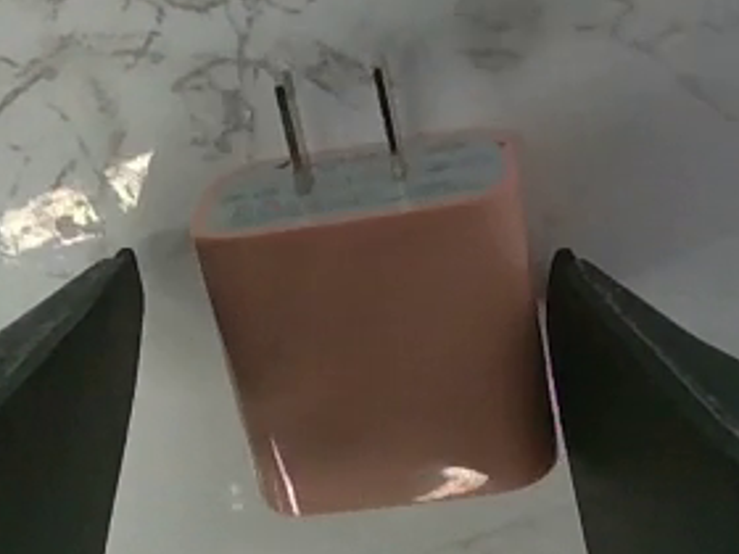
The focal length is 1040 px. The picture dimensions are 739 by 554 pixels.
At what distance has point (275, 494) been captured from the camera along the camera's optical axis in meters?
0.144

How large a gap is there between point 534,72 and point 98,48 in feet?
0.200

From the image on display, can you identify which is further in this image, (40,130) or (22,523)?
(40,130)

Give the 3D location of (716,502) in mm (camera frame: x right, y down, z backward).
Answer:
(29, 18, -88)

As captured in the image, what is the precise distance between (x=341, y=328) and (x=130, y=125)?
1.75 inches

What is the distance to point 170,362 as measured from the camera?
0.538ft

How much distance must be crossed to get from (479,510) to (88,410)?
0.074m

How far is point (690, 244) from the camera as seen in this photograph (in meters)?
0.151

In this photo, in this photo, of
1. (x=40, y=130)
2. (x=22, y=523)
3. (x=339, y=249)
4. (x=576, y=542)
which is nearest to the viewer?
(x=22, y=523)

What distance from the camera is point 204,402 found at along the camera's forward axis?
16.7 cm

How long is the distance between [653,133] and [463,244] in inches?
1.45

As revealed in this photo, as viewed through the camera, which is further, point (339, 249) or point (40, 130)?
point (40, 130)

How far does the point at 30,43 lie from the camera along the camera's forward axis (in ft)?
0.465

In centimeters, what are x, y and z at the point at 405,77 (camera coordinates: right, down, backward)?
(0.5, -2.8, -14.1)

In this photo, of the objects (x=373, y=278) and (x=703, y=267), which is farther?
(x=703, y=267)

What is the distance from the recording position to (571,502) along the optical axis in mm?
172

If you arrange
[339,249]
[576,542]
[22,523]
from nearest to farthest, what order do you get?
[22,523] < [339,249] < [576,542]

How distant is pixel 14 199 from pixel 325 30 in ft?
0.176

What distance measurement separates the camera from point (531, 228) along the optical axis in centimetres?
15.1

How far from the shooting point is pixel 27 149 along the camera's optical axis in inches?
5.87

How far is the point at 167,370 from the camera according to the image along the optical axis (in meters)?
0.165

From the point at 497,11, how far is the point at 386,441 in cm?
5.9

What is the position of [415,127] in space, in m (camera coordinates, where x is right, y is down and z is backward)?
(0.006, -0.021, -0.145)
